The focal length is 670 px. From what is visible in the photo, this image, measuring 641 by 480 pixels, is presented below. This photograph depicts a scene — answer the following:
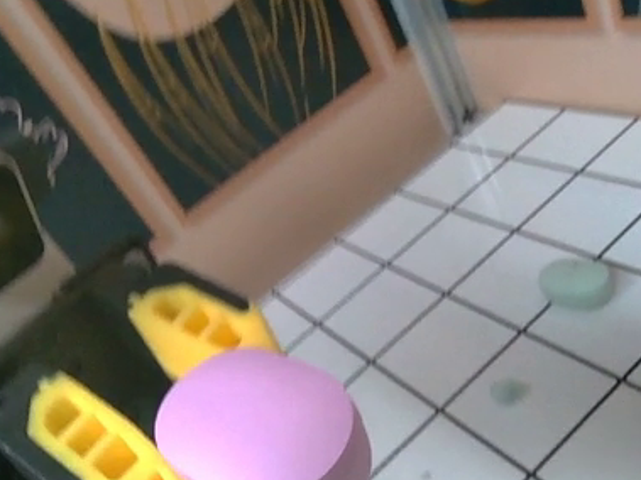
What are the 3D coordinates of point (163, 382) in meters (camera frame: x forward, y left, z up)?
(0.237, 0.056, -0.051)

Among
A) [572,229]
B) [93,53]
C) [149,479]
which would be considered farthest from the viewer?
[93,53]

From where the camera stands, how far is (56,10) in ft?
2.227

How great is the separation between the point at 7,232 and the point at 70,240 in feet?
1.880

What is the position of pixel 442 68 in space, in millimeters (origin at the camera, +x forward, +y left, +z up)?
(917, -164, 230)

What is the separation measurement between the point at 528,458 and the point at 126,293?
0.353 metres

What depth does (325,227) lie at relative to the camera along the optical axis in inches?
33.91

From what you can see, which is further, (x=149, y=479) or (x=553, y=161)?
(x=553, y=161)

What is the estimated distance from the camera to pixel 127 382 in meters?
0.233

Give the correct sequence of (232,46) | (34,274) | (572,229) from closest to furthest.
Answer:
(34,274) < (572,229) < (232,46)

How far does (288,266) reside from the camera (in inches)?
32.50

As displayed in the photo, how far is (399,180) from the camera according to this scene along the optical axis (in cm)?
85.9

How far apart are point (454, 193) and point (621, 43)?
0.229m

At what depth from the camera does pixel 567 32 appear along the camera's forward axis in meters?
0.741

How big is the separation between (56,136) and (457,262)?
433 millimetres

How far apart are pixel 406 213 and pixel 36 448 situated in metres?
0.645

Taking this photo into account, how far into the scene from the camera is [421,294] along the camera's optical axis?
66.0 cm

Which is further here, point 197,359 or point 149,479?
point 197,359

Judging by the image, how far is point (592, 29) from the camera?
709 mm

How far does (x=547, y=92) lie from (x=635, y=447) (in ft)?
1.649

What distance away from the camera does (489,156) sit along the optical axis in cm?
80.2

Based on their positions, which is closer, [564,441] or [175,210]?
[564,441]

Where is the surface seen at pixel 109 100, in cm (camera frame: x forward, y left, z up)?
(72.5, 22.4, 14.7)
